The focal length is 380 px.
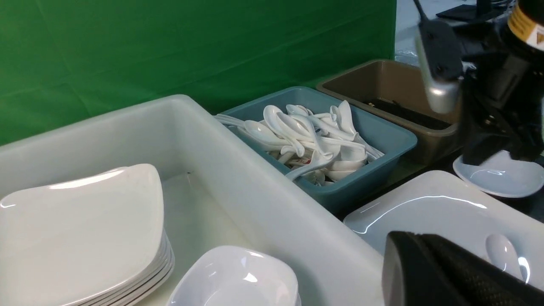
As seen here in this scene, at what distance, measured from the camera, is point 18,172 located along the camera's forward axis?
1.856 feet

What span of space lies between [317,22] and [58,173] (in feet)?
1.818

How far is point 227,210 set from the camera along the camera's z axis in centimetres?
61.3

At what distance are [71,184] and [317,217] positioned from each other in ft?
1.296

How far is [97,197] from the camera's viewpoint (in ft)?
1.857

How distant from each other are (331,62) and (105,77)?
478 mm

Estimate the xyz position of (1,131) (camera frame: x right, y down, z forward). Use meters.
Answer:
(-0.396, -0.038, 0.560)

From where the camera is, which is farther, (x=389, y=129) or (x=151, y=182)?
(x=389, y=129)

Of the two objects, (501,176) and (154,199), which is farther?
(501,176)

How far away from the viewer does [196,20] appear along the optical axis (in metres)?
0.646

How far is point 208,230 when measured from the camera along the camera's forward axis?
59.6 cm

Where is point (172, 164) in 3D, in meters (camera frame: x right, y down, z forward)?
(-0.184, 0.012, 0.702)

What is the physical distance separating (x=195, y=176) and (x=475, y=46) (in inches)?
20.09

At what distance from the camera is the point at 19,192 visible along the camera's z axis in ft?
1.846

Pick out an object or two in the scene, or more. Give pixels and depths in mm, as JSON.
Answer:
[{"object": "yellow label", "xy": [524, 21], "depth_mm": 287}]

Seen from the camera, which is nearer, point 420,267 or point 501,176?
point 420,267

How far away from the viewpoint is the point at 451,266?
0.095m

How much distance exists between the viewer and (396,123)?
681 mm
